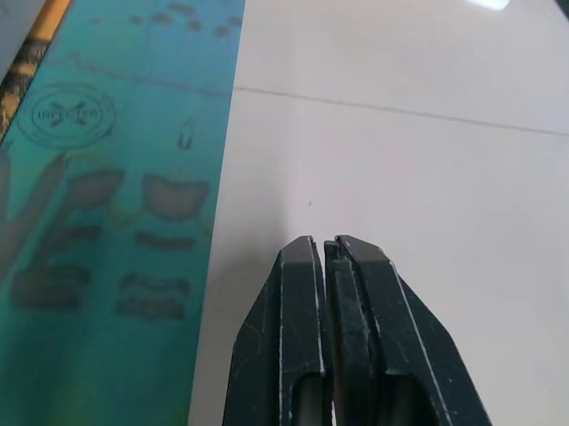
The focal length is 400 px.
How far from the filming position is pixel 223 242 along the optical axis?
13.1 centimetres

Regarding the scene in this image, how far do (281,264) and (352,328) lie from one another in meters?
0.018

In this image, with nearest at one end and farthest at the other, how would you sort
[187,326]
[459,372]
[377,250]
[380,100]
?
[459,372] < [377,250] < [187,326] < [380,100]

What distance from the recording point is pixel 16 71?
13.3 centimetres

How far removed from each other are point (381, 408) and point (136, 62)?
151mm

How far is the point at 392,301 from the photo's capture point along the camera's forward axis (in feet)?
0.219

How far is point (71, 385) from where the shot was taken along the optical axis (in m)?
0.095

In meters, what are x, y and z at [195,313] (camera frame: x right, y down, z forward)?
(-0.025, 0.028, 0.113)

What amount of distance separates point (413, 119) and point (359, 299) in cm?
16.7

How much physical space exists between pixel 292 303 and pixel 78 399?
0.064 m

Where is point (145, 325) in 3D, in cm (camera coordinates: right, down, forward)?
(-3.7, 3.0, 10.7)

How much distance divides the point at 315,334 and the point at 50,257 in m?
0.084

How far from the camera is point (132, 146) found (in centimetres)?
13.7

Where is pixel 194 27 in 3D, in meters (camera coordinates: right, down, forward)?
(-0.041, -0.085, 0.181)

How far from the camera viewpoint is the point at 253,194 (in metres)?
0.149

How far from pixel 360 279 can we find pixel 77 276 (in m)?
0.079

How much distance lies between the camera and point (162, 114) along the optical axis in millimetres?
149

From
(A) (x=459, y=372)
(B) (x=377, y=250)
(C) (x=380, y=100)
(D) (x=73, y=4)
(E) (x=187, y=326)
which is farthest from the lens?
(C) (x=380, y=100)

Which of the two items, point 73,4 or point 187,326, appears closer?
point 187,326

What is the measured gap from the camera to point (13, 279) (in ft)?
0.339

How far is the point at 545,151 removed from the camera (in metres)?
0.234

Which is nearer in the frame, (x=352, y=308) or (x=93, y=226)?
(x=352, y=308)

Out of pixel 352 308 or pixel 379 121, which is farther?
pixel 379 121
